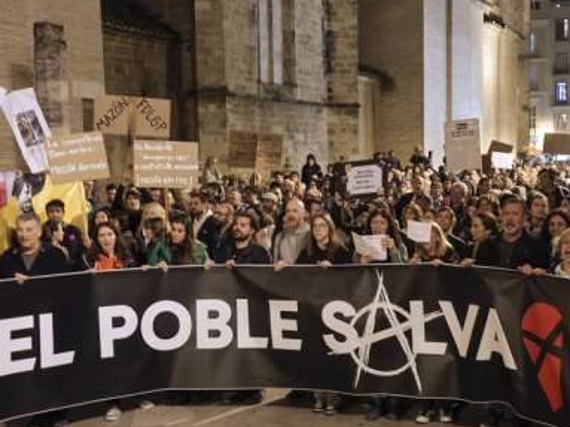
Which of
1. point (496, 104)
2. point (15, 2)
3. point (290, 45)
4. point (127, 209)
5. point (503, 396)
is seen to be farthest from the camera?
point (496, 104)

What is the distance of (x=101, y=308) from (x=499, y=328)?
11.4 feet

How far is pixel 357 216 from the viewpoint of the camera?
37.1 ft

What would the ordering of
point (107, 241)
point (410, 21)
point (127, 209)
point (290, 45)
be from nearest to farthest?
point (107, 241) → point (127, 209) → point (290, 45) → point (410, 21)

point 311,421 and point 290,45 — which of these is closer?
point 311,421

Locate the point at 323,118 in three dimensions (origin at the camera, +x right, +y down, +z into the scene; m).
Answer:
(1.50, -3.56, 29.43)

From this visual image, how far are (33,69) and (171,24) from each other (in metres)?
6.96

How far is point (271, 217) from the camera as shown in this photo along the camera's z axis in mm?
11063

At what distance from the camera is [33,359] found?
670 cm

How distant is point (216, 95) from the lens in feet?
76.1

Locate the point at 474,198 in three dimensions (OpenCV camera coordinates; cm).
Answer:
(264, -21, 1065)

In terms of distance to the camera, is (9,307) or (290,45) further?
(290,45)

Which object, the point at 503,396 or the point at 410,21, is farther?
the point at 410,21

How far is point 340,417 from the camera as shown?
22.4 feet

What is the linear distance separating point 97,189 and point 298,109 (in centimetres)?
1105

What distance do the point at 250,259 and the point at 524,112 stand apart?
54343 millimetres

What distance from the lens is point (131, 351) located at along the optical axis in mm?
7144

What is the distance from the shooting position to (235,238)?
783cm

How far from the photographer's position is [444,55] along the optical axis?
128 ft

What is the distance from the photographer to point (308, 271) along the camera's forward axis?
6936 millimetres

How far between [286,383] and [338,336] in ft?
2.24

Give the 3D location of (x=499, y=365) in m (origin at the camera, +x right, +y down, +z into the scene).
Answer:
(1.78, 1.26, 6.23)

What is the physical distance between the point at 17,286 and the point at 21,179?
4116mm
